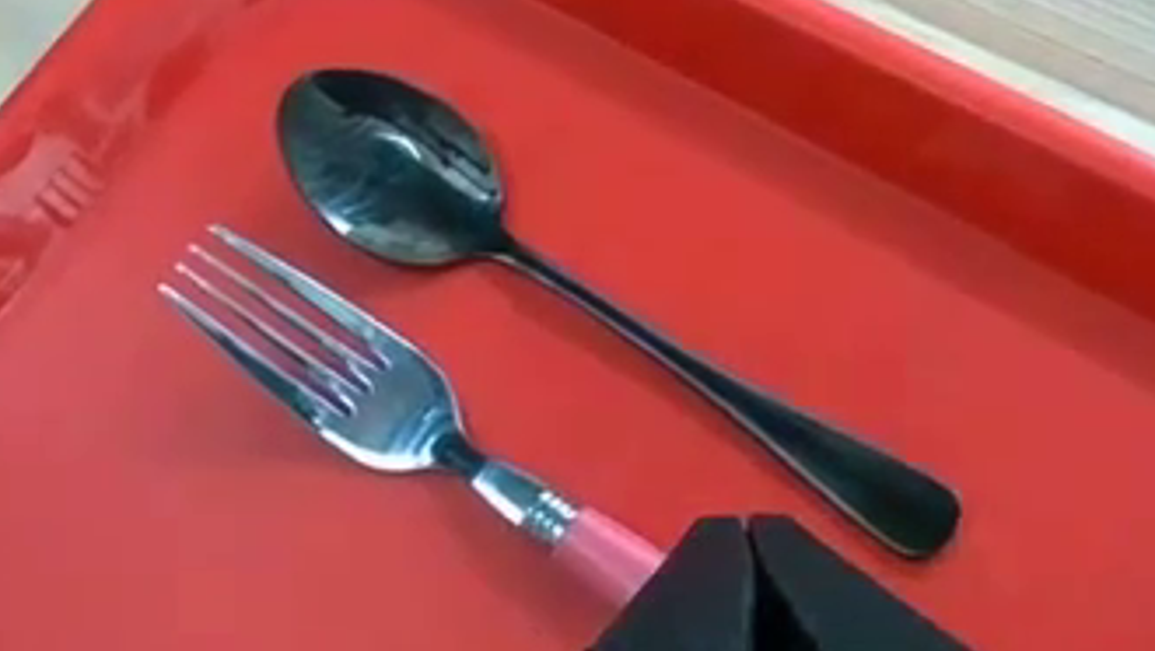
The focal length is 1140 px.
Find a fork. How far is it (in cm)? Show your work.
Pixel: (320, 351)
Endpoints: (375, 467), (445, 379)
Apparent size = √((445 - 375)² + (467 - 379)²) = 112 px
Real size ≈ 2.4 cm
Distance from the camera = focal length · real size / apparent size = 1140 · 2.4 / 112 = 24.4 cm
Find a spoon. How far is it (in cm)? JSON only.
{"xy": [390, 159], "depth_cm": 24.3}
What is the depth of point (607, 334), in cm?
25.2
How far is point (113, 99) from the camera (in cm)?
27.5
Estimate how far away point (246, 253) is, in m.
0.269
